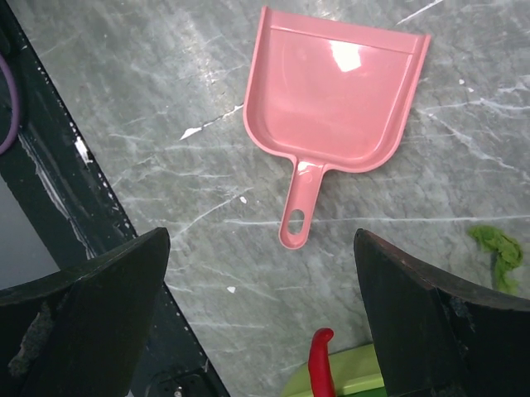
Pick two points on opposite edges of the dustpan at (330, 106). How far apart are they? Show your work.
Real size ≈ 19.8 cm
Edge pixels: (304, 244), (346, 23)
Size in the image = √((346 - 304)² + (244 - 23)²) = 225 px
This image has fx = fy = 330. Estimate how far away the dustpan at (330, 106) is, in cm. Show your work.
Depth = focal length × real size / size in the image = 330 × 19.8 / 225 = 29.0 cm
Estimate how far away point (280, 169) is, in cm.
32.5
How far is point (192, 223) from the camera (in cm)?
35.7
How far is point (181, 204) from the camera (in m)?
0.354
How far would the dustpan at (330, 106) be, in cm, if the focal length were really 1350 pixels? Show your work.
Depth = focal length × real size / size in the image = 1350 × 19.8 / 225 = 118.8 cm
